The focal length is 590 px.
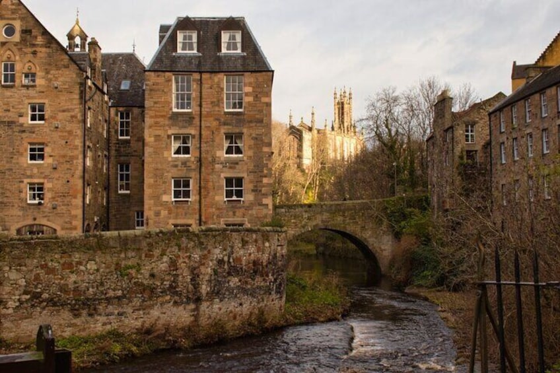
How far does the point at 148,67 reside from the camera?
100 ft

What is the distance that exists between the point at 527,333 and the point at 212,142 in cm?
2073

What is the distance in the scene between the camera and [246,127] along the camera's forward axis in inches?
1209

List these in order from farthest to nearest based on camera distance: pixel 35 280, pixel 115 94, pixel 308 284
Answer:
pixel 115 94, pixel 308 284, pixel 35 280

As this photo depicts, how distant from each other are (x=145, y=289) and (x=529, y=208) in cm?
1212

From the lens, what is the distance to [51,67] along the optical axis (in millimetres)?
30156

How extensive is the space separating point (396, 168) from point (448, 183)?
16877 millimetres

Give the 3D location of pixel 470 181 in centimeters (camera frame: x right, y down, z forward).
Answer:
(1203, -29, 3728)

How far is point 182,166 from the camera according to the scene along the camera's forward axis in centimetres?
3053

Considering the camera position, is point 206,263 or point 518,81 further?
point 518,81

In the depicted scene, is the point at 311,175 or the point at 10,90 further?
the point at 311,175

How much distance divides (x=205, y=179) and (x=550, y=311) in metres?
20.6

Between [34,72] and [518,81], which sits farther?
[518,81]

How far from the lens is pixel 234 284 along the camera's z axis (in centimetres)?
2152

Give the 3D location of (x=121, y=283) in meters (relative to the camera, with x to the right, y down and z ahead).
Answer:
(-5.16, 3.17, 19.25)

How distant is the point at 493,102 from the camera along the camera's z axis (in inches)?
1521

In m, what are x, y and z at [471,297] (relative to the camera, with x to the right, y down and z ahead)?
(5.15, 2.99, 15.91)

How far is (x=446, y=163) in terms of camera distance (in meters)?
39.4

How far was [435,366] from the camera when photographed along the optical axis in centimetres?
1680

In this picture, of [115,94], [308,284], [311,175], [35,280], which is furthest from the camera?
[311,175]

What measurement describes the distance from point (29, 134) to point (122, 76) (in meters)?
9.42

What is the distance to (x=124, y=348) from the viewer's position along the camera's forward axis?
60.0 ft

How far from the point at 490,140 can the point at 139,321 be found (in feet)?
86.5
